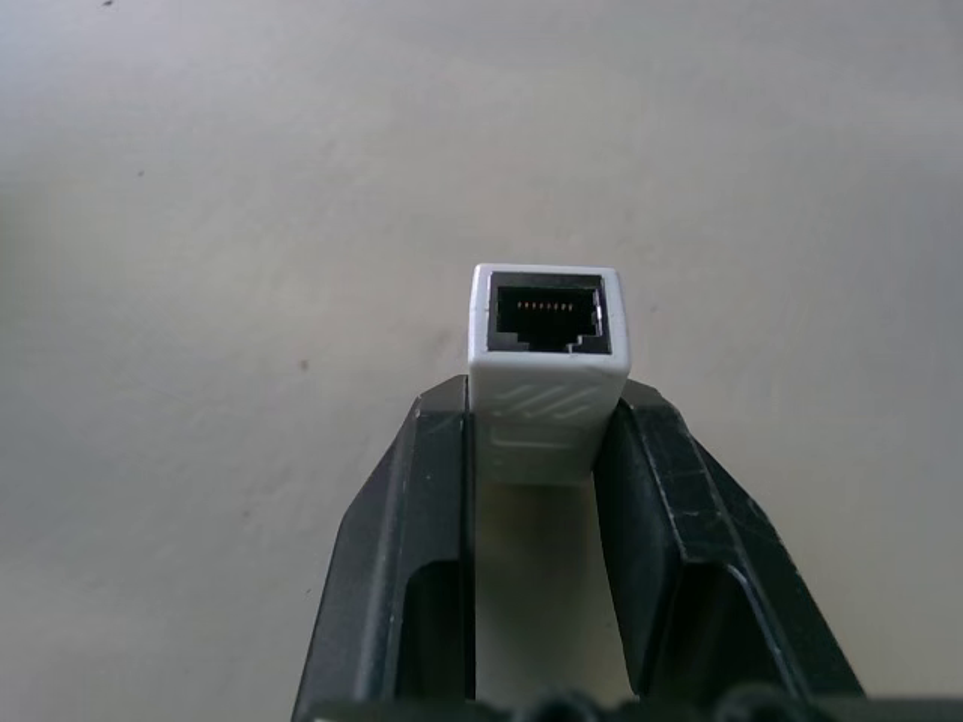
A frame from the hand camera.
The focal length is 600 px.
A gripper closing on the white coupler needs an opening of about 2.1 centimeters.
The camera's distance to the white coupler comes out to 7.8 centimeters.
